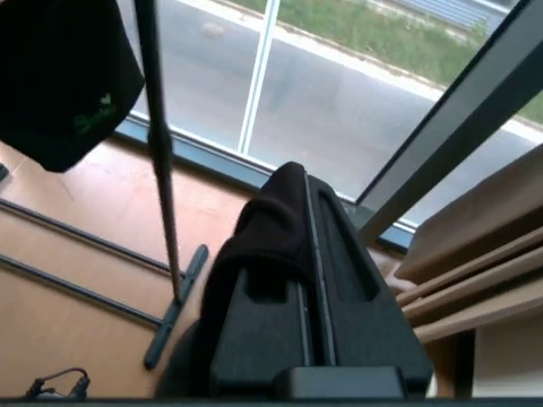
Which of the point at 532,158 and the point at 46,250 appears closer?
the point at 532,158

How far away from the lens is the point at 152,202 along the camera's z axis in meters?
1.36

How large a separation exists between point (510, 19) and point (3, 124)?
3.240 ft

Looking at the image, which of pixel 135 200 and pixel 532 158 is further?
pixel 135 200

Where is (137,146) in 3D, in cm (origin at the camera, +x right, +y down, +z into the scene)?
(-52.2, -22.4, 144.5)

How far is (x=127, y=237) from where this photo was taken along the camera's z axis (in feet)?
4.19

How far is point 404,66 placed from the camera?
1006 millimetres

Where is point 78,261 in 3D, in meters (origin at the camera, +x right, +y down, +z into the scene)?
(-0.633, 0.192, 1.208)

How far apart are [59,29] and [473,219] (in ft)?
3.35

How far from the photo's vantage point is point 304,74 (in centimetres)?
113.0

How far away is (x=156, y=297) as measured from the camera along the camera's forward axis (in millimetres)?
1200

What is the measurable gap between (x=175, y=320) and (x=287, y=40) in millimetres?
916

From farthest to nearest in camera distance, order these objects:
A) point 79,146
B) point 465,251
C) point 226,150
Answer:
1. point 226,150
2. point 465,251
3. point 79,146

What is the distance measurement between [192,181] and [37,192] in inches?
21.22

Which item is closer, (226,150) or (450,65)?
(450,65)

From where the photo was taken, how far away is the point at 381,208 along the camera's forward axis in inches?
45.49

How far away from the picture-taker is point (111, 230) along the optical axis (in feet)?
4.20

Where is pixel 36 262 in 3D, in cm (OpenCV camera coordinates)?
(-75.6, 19.2, 118.1)

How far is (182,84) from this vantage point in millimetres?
1307

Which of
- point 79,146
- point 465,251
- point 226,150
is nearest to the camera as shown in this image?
point 79,146

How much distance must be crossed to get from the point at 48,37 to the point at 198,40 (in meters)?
0.69

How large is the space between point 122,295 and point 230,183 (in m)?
0.57

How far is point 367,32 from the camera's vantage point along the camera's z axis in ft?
3.17
